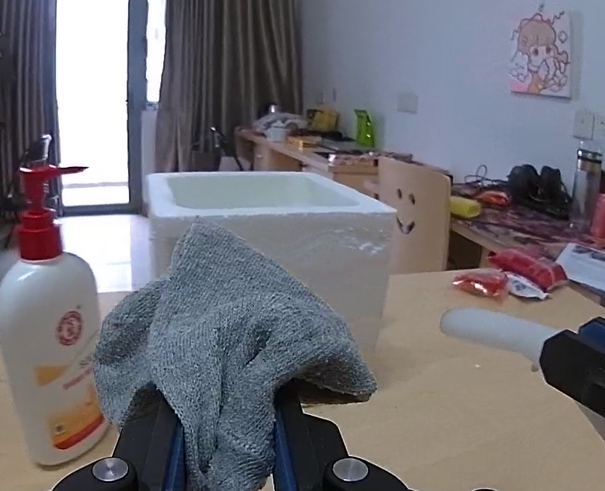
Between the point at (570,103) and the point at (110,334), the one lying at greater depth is the point at (570,103).
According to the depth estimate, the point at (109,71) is 3.30 m from the camera.
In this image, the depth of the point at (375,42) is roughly 2.43 m.
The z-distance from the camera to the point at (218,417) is 0.09 m.
